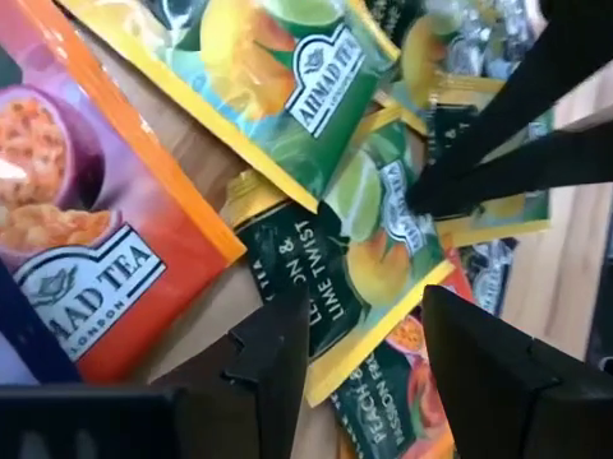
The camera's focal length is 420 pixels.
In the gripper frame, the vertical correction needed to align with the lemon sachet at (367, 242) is 0.010 m up.
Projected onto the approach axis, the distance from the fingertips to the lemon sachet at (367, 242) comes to 0.020 m.
